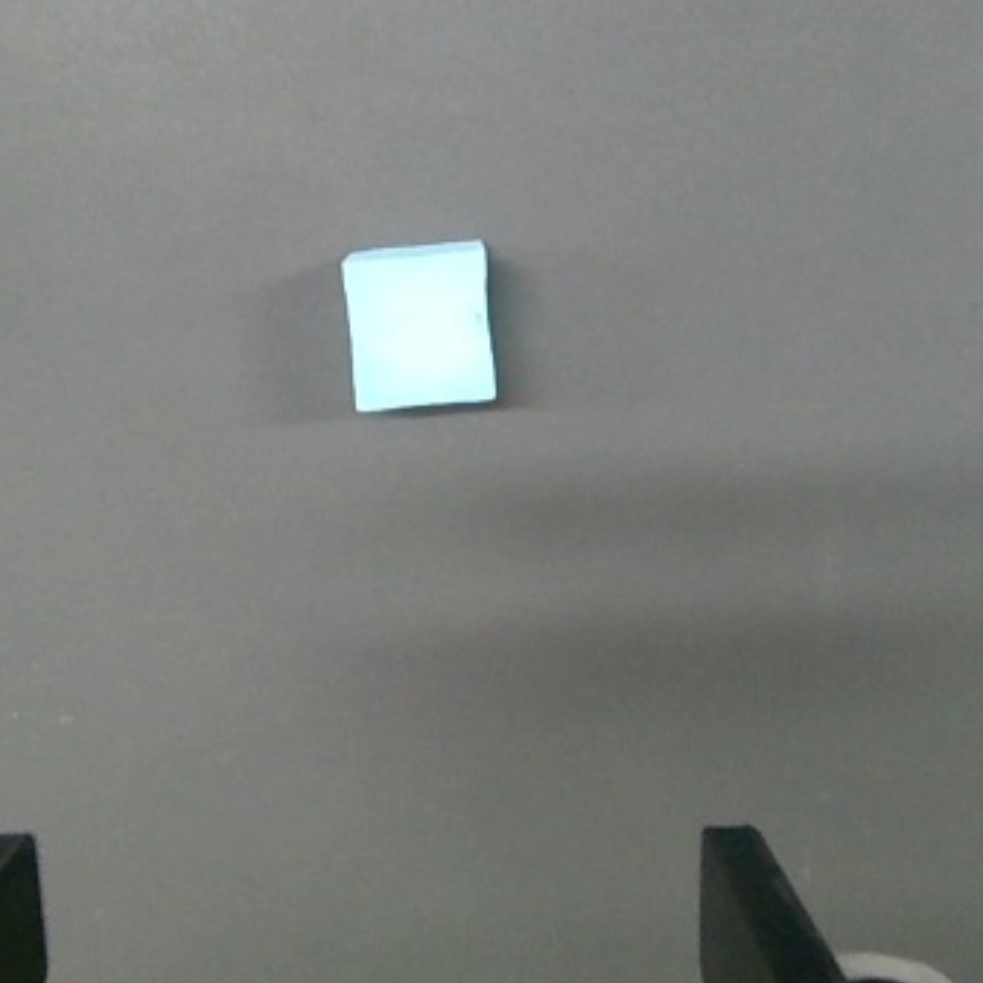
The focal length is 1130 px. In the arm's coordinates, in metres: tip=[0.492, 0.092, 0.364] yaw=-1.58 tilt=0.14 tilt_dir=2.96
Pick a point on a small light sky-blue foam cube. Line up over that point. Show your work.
Small light sky-blue foam cube: pixel (415, 296)
Going straight down, the gripper lands at: (442, 432)
Error right in the picture ≈ -0.008 m
Error up in the picture ≈ 0.067 m
Picture right, in the arm's axes = (cos(yaw), sin(yaw)) = (cos(-1.58), sin(-1.58)) = (-0.009, -1.000)
Picture up, in the arm's axes = (-sin(yaw), cos(yaw)) = (1.000, -0.009)
Move = error right · picture right + error up · picture up = -0.008 · (-0.009, -1.000) + 0.067 · (1.000, -0.009) = (0.067, 0.007) m
Target = tip + move = (0.492, 0.092) + (0.067, 0.007) = (0.559, 0.099) m
Length of the move = √(0.067² + 0.007²) = 0.067 m
Lined up before the move (within 0.02 m)? 0.067 ≥ 0.02, so no
